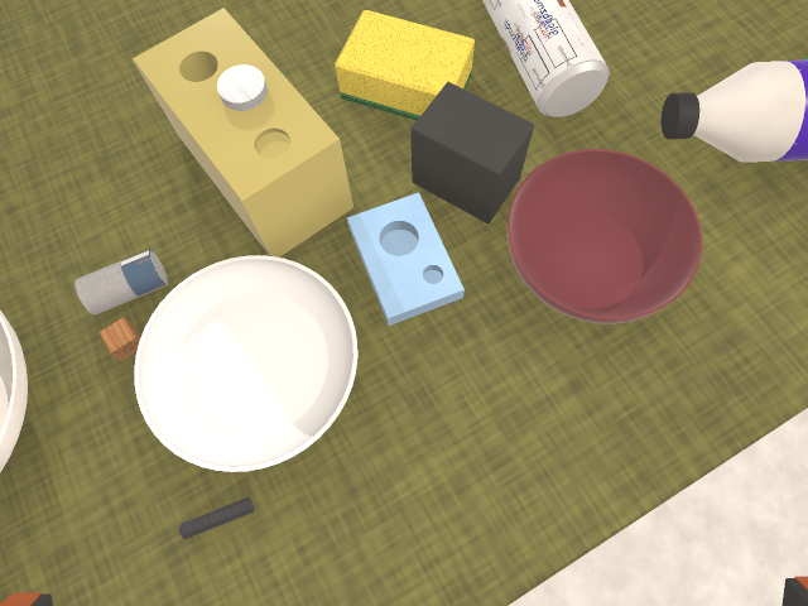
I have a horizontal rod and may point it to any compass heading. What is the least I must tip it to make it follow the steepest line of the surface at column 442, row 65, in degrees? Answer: 0 deg
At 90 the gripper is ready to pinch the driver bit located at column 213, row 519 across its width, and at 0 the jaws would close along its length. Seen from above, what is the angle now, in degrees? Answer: 20 deg
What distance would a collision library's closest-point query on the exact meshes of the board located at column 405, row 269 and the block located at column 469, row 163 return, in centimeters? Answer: 1.1 cm
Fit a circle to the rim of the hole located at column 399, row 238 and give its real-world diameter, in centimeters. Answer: 2.7 cm
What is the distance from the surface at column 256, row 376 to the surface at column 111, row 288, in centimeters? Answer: 10.9 cm
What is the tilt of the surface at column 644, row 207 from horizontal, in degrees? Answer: 55 deg
